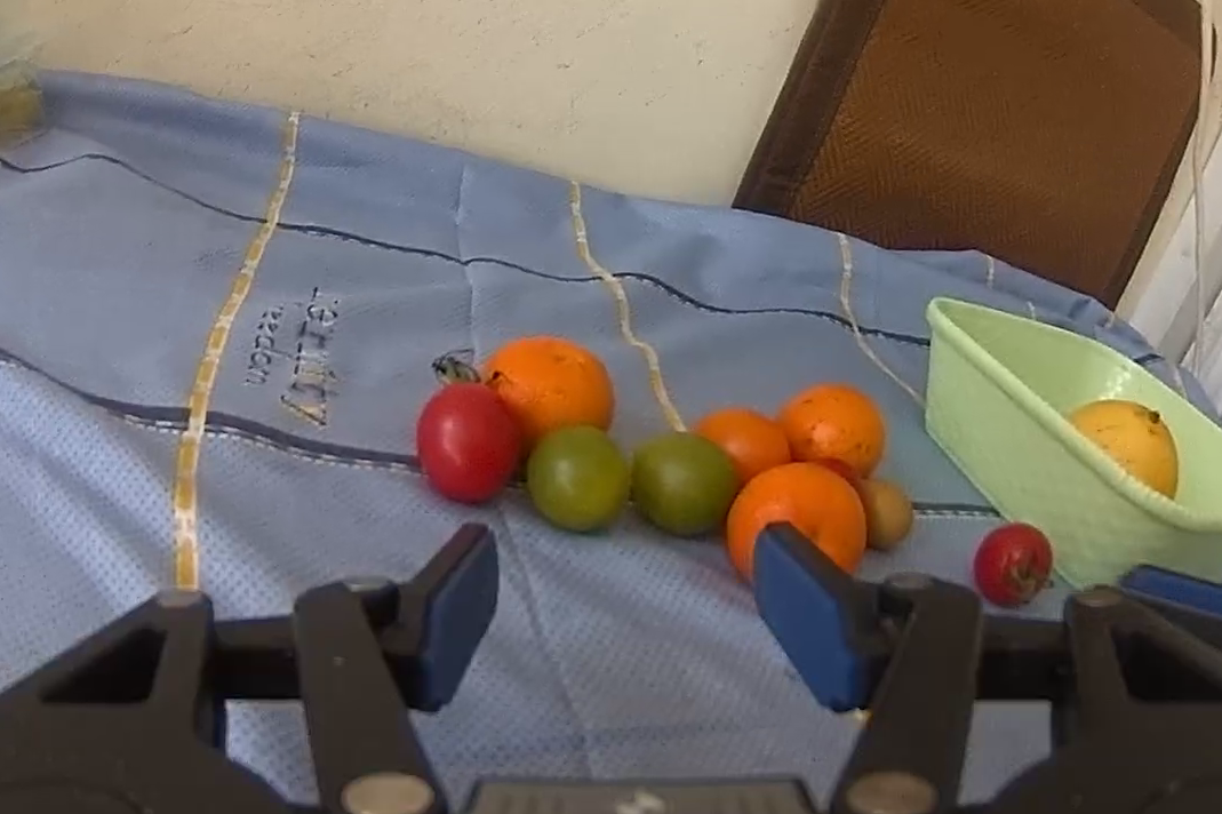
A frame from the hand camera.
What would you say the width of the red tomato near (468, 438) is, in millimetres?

27 mm wide.

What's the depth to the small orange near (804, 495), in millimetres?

I'd say 217 mm.

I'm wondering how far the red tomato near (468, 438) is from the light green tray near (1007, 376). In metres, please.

About 0.207 m.

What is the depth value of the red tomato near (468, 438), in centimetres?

I'd estimate 20.8 cm.

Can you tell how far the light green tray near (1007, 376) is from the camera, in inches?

It's roughly 12.0 in from the lens.

